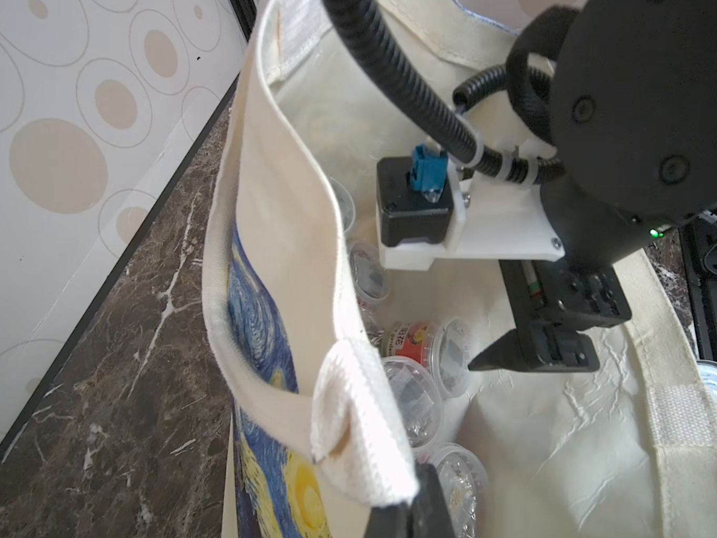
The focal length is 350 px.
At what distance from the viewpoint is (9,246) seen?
1.498 feet

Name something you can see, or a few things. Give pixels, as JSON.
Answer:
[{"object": "bag", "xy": [563, 457]}]

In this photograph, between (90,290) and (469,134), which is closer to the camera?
(469,134)

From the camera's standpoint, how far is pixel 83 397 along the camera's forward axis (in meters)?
0.444

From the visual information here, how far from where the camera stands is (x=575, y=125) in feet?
0.293

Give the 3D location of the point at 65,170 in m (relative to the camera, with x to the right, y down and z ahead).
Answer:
(-0.353, -0.112, 0.497)

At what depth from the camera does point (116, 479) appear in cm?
39.0

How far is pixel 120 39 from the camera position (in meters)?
0.536

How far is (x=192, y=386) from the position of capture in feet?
1.384

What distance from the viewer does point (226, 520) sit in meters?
0.337

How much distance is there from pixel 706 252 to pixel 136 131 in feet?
2.529

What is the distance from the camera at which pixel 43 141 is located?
0.473 m

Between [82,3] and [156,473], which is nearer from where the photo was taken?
[156,473]

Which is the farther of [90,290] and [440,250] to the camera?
[90,290]

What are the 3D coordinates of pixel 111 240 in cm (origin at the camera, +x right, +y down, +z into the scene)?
(-34.1, -3.6, 55.7)

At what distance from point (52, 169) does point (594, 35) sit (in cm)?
58.3

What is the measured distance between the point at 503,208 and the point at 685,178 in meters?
0.084

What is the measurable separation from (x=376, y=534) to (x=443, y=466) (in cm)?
19.4
